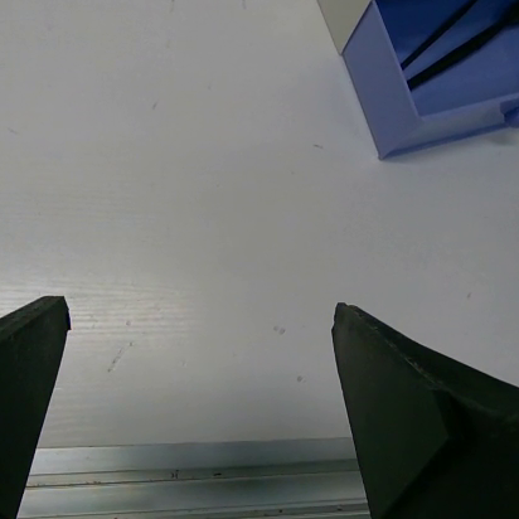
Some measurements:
sideways move to the blue drawer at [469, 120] (metres; use signs: + is right) ... 0.203
depth reading for the blue drawer (metres) ... 0.387
